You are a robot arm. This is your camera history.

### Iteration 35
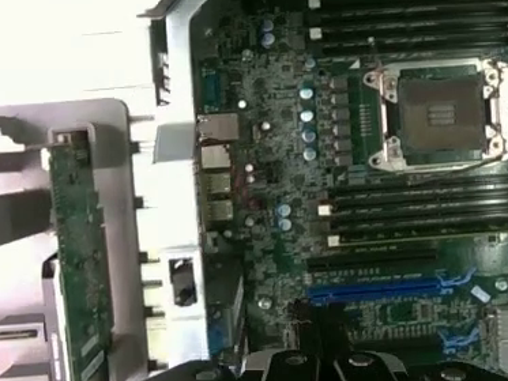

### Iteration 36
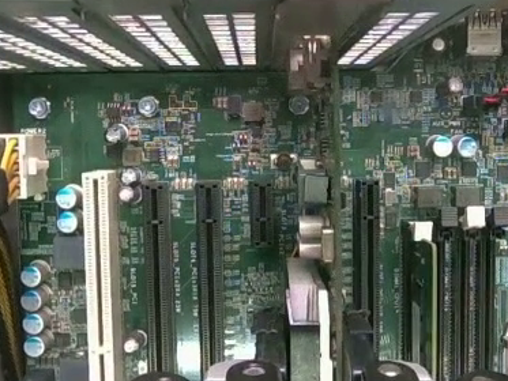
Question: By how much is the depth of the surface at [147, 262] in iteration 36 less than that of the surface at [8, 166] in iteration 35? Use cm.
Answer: 16.0

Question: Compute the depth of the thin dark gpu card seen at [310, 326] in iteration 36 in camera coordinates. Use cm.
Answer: 13.6

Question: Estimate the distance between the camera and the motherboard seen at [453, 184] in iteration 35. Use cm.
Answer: 36.1

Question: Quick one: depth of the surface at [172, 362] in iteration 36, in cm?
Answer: 21.7

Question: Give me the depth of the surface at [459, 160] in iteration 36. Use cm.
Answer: 21.1

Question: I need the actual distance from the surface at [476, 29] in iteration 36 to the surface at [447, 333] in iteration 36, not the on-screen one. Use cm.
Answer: 12.1

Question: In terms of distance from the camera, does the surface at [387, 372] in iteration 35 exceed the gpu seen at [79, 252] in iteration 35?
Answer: no

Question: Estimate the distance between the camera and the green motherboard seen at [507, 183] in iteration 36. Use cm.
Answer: 21.1

